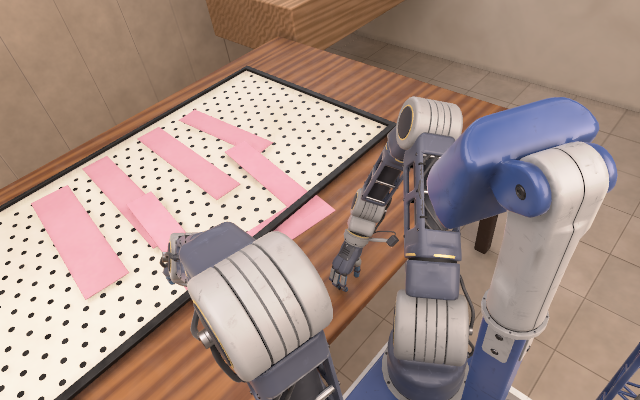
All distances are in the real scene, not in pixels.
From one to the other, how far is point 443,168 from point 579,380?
1.760 metres

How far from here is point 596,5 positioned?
2588 millimetres

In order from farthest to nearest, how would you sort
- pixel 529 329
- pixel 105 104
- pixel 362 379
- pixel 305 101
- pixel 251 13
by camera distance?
pixel 105 104 → pixel 251 13 → pixel 305 101 → pixel 362 379 → pixel 529 329

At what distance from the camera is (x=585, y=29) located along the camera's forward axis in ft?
8.850

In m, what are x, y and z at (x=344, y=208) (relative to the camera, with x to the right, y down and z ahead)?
(0.076, 0.026, 1.404)

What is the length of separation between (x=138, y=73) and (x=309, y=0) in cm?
151.2

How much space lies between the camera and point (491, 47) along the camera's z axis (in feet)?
10.390

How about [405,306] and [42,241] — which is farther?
[42,241]

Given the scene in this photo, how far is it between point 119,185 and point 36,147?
1.691m

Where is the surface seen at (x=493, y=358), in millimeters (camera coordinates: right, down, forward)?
(152, 139, 397)

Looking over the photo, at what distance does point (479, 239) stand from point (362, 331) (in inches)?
27.17

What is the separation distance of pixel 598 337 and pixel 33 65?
3.196 meters

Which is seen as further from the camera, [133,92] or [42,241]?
[133,92]

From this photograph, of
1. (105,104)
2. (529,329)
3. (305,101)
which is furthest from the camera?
(105,104)

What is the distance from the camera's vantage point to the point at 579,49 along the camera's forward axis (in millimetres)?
2784

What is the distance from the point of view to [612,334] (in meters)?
1.788

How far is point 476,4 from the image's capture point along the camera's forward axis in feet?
10.046

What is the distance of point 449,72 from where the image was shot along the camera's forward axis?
3.334 meters

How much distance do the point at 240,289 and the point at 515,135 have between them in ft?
0.734

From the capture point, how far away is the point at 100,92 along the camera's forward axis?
9.874ft

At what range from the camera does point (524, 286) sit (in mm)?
313

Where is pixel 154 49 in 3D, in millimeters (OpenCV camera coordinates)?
(-1156, -1051, 3166)

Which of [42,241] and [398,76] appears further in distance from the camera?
[398,76]
